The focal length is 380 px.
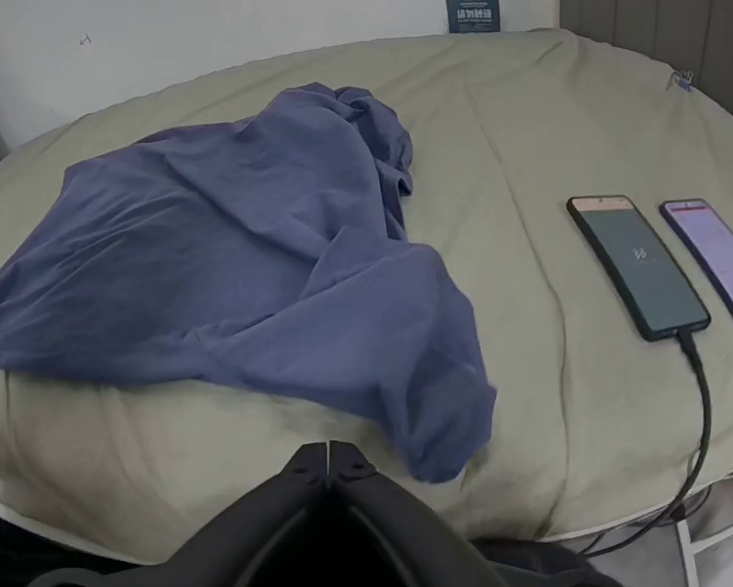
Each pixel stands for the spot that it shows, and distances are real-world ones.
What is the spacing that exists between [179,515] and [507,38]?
1.13 meters

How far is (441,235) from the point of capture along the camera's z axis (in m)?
0.32

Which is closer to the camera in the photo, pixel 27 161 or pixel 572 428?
pixel 572 428

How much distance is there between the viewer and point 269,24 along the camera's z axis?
943mm

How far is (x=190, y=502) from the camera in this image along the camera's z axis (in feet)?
0.63

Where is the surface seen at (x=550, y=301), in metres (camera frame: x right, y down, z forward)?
(0.140, 0.006, 0.266)

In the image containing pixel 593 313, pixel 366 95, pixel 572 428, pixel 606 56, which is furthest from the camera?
pixel 606 56

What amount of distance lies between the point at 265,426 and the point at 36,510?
0.701 ft

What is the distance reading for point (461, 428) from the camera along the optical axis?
0.18 metres

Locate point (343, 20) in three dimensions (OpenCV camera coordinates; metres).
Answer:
(-0.050, -0.841, 0.967)

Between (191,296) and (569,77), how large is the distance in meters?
0.69

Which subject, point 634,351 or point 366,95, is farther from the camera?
point 366,95

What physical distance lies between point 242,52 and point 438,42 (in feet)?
2.05

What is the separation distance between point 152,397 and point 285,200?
21.9 cm

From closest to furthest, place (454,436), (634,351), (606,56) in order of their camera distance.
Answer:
1. (454,436)
2. (634,351)
3. (606,56)

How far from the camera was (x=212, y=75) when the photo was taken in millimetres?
925

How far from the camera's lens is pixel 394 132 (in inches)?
15.55

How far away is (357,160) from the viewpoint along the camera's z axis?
35.5 cm

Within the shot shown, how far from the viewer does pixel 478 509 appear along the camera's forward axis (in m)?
0.19

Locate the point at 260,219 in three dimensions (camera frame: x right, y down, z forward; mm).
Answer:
(-99, -69, 339)

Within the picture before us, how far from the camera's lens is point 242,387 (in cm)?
23.7

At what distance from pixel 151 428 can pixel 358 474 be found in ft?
0.66
